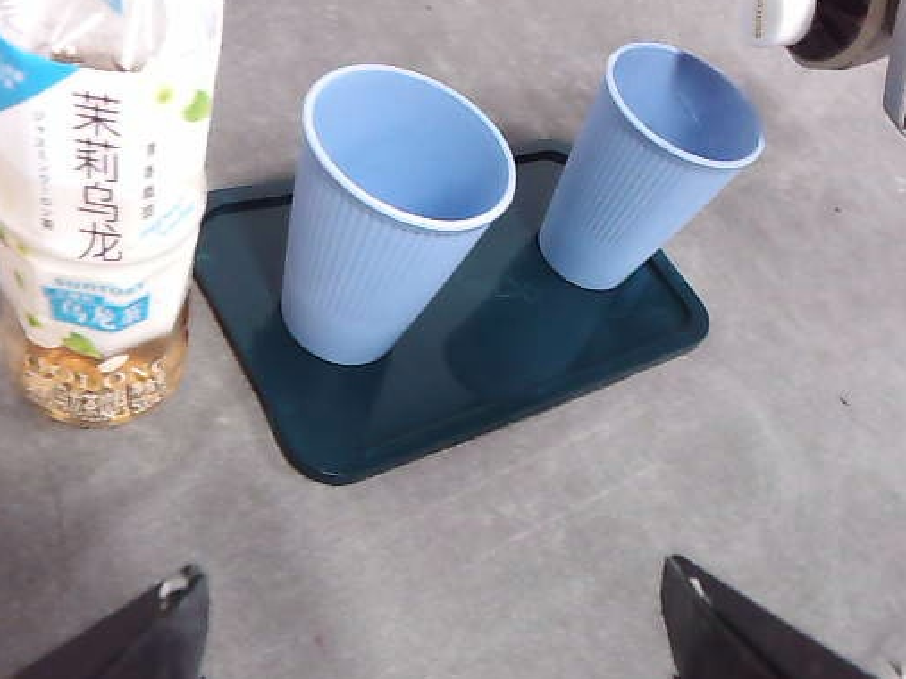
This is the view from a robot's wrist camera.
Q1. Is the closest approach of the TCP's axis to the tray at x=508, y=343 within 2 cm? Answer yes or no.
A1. no

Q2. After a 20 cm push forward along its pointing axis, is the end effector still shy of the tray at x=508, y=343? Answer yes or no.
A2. yes

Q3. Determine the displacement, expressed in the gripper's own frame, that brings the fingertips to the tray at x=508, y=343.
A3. right 3.5 cm, then down 4.9 cm, then forward 28.4 cm

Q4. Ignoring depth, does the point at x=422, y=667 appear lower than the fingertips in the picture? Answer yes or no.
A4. yes

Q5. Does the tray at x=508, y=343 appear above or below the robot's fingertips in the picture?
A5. above

